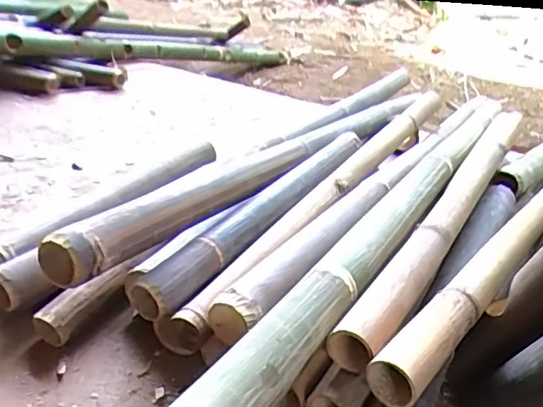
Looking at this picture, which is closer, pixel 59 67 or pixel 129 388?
pixel 129 388

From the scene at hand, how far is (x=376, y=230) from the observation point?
79.3cm

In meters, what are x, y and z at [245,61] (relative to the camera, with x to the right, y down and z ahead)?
(-0.115, -0.622, 2.364)

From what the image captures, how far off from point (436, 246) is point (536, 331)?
0.168 meters

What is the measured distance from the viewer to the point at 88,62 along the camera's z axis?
172.1 cm

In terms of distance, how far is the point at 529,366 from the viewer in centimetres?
60.6

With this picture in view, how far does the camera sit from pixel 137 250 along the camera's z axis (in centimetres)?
68.5

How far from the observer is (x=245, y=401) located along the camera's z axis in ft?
1.588

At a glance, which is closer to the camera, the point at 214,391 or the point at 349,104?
the point at 214,391

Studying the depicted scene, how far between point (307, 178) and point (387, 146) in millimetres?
250

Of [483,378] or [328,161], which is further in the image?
[328,161]

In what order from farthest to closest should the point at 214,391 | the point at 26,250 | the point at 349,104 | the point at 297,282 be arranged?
1. the point at 349,104
2. the point at 26,250
3. the point at 297,282
4. the point at 214,391

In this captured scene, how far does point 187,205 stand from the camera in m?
0.750

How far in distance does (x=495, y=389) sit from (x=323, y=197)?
0.407m

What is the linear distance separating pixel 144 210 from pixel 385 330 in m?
0.337

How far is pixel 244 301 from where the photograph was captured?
0.615 m

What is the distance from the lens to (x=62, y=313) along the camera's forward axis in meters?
0.737

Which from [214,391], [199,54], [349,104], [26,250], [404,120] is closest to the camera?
[214,391]

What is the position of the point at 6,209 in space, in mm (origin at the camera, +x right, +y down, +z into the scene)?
(-510, 12, 1036)

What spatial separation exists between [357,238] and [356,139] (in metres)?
0.417

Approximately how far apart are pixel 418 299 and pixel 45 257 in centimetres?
44.4

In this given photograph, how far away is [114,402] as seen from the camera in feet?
2.260

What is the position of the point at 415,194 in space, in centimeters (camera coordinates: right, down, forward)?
(24.6, -1.5, 91.7)
